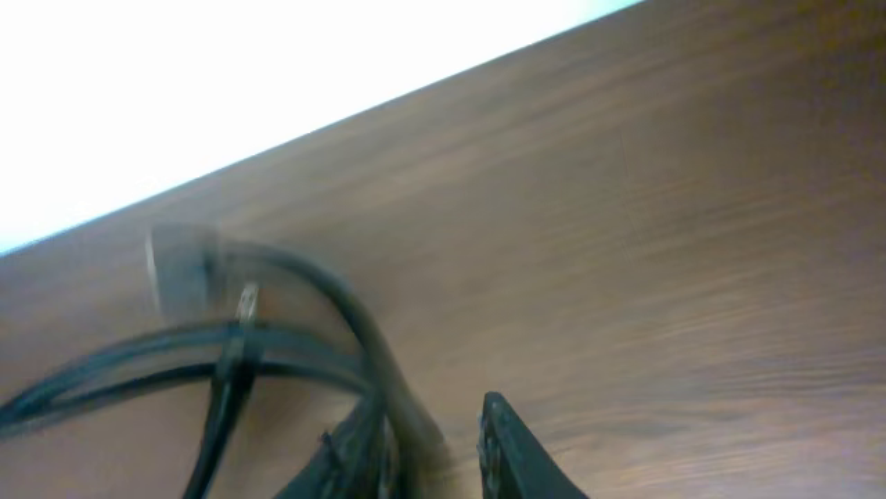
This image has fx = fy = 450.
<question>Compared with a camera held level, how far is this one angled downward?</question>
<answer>58°</answer>
